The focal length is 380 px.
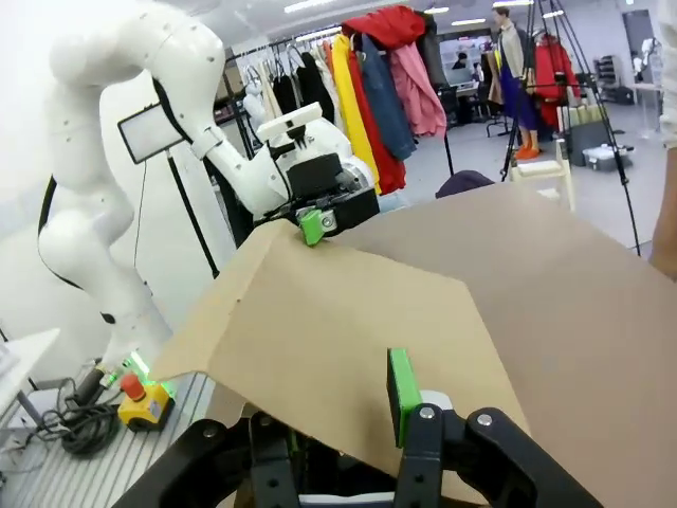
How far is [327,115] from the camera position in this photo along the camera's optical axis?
1.690m

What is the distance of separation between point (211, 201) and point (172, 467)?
6.176 ft

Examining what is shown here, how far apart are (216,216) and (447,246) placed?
1.485 m

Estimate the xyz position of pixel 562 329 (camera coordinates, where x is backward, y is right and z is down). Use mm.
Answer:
(-361, 241, 73)

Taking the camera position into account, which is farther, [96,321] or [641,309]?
[96,321]

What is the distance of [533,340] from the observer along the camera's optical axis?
14.34 inches

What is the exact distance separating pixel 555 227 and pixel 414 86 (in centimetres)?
140.2

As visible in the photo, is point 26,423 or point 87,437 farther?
point 26,423

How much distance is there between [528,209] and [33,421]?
3.899 feet

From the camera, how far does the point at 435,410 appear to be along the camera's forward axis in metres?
0.099

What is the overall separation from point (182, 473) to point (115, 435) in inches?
27.04

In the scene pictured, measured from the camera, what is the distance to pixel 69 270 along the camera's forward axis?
53.5 centimetres

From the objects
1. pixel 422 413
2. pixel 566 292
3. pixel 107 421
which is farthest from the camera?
pixel 107 421

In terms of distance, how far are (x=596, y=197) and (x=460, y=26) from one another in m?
4.870

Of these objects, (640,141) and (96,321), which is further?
(640,141)

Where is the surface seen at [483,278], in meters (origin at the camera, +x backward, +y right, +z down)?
(-0.495, 0.197, 0.023)

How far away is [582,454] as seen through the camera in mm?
230

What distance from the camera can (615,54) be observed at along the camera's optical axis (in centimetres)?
405.6

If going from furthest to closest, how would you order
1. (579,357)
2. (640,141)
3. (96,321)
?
(640,141) > (96,321) > (579,357)

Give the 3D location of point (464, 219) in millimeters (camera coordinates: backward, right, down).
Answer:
(-683, 234, -78)

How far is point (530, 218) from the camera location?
1.994 feet

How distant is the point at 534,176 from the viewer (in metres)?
2.240

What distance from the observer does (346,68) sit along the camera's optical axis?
61.64 inches
